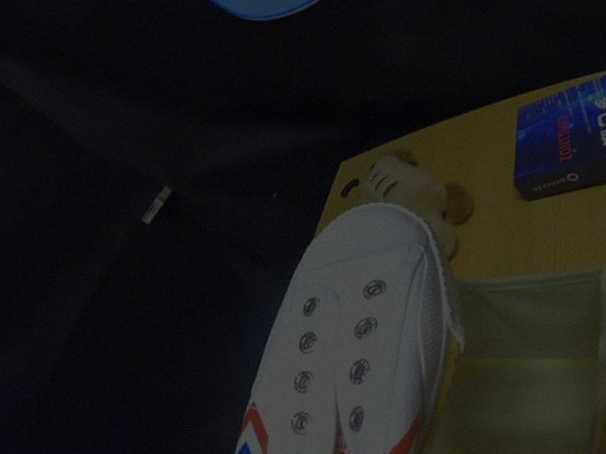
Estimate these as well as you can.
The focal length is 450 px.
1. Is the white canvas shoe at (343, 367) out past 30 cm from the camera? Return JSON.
{"value": false}
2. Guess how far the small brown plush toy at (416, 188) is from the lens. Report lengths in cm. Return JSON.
{"value_cm": 58.3}
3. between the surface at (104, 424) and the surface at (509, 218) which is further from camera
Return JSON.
{"value": "surface at (104, 424)"}
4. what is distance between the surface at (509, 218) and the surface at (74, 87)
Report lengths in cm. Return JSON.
{"value_cm": 98.4}
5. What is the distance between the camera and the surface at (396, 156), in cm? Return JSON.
{"value_cm": 73.0}
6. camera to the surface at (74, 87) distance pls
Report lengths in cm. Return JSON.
{"value_cm": 92.3}
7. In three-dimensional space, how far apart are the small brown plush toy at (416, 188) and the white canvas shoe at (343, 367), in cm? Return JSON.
{"value_cm": 46.9}
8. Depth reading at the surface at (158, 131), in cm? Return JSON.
{"value_cm": 101.7}
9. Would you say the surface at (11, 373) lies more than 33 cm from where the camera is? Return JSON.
{"value": true}
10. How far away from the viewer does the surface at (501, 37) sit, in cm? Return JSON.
{"value_cm": 62.4}
